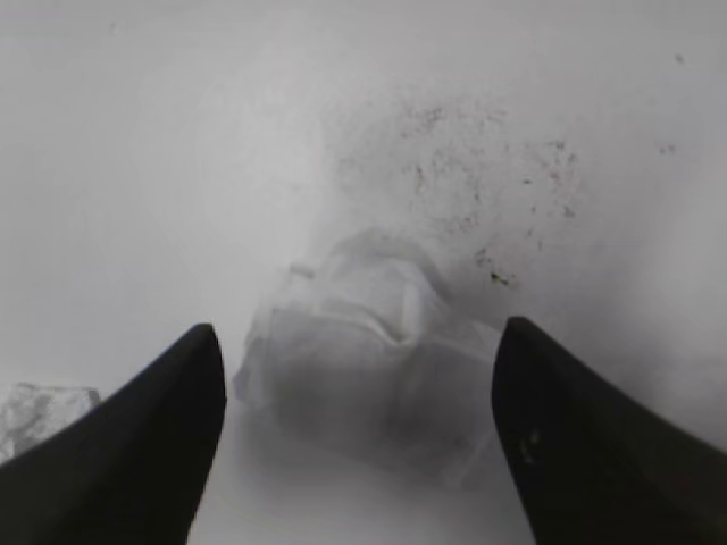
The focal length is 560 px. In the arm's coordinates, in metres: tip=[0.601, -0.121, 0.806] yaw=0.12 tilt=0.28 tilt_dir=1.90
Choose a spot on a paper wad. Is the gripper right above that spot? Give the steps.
Paper wad: at (369, 342)
Spot straight below the gripper: (362, 351)
Gap right in the picture ≈ 0.001 m
Gap up in the picture ≈ 0.002 m
Picture right, in the arm's axes = (cos(yaw), sin(yaw)) = (cos(0.12), sin(0.12)) = (0.993, 0.120)
Picture up, in the arm's axes = (-sin(yaw), cos(yaw)) = (-0.120, 0.993)
Move = gap right · picture right + gap up · picture up = 0.001 · (0.993, 0.120) + 0.002 · (-0.120, 0.993) = (0.001, 0.002) m
Goal = tip + move = (0.601, -0.121) + (0.001, 0.002) = (0.602, -0.119) m
Length of the move = √(0.001² + 0.002²) = 0.002 m
Lined up (within 0.02 m)? 0.002 < 0.02, so yes
